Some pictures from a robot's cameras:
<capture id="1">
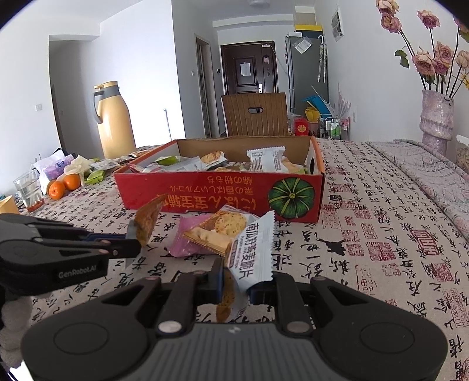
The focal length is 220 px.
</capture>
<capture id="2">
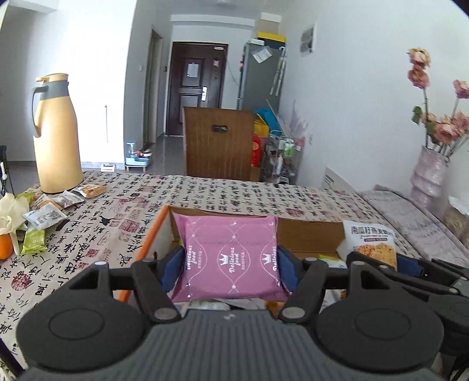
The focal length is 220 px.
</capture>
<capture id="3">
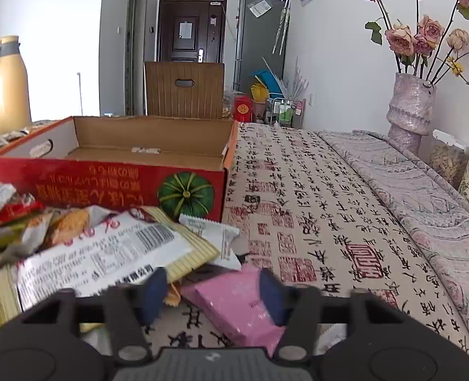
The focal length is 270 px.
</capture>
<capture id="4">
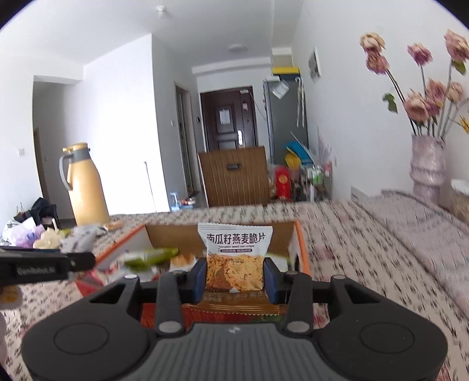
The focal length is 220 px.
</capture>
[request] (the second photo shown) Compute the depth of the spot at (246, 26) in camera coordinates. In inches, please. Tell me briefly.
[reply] I'd estimate 137.5 inches.
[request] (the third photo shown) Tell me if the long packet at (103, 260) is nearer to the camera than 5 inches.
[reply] no
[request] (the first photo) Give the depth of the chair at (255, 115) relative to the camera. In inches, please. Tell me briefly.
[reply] Around 48.4 inches.
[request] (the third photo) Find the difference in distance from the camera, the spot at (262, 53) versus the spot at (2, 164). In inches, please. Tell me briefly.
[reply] Around 102.7 inches, I think.
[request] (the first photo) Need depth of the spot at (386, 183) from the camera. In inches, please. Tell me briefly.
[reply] 14.8 inches, roughly.
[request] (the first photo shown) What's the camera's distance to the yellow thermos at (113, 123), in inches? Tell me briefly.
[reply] The yellow thermos at (113, 123) sits about 26.8 inches away.
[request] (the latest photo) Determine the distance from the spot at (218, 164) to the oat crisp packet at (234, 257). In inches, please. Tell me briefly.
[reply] 45.9 inches
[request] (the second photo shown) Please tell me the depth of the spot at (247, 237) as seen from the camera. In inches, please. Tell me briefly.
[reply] That's 5.7 inches.
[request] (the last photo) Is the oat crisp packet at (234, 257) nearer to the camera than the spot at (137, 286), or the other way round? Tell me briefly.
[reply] The spot at (137, 286) is closer.
